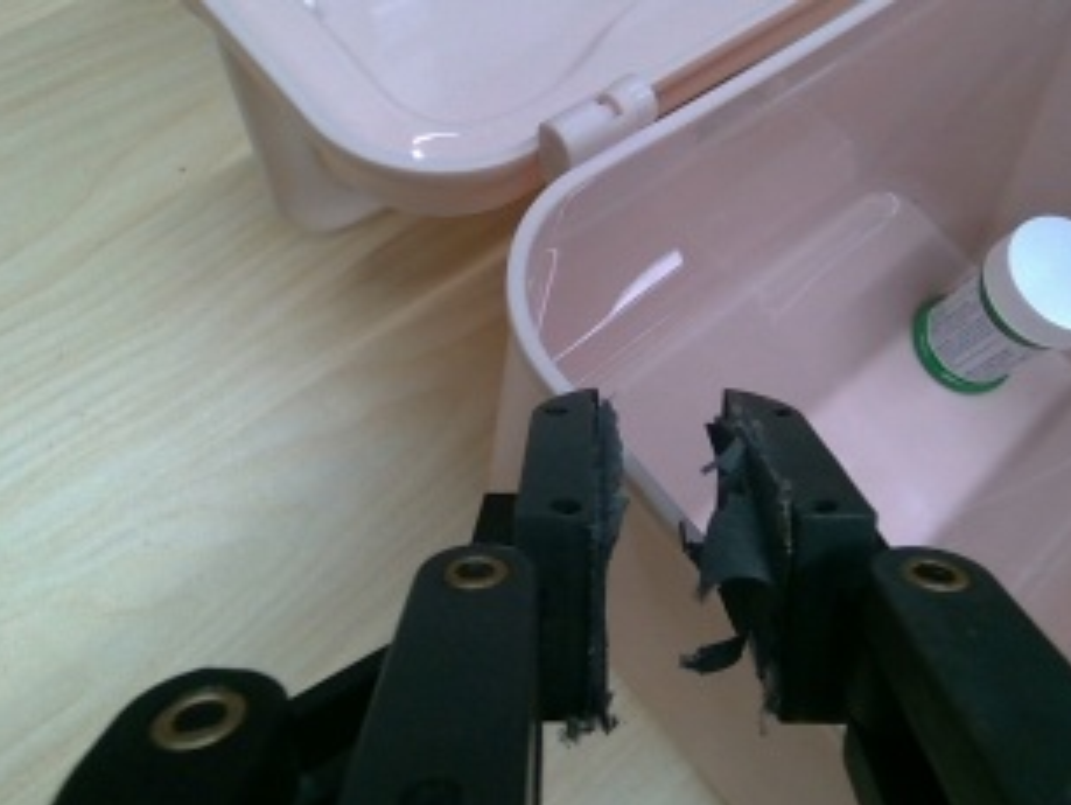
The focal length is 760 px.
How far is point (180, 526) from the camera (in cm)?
21.1
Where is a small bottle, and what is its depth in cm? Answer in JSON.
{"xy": [1044, 299], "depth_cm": 22.5}
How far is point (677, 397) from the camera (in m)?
0.25
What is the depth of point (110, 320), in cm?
22.7
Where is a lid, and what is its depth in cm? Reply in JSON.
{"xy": [425, 82], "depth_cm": 15.4}
